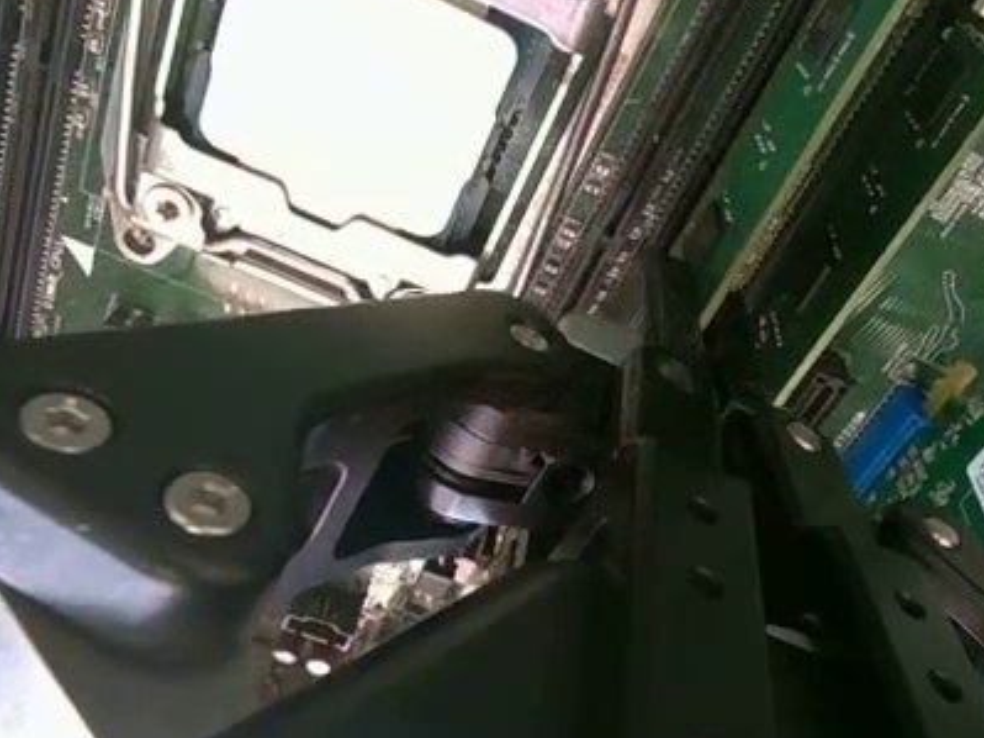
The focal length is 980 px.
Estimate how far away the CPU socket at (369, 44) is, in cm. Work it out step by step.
Actual size ~ 7.6 cm
Edges: (142, 10), (624, 84)
Size in the image = sqrt((624 - 142)**2 + (84 - 10)**2) = 488 px
Distance from the camera = focal length * actual size / size in the image = 980 * 7.6 / 488 = 15.3 cm
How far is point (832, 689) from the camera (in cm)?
9.0
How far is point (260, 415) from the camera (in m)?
0.085
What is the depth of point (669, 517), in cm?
9.2
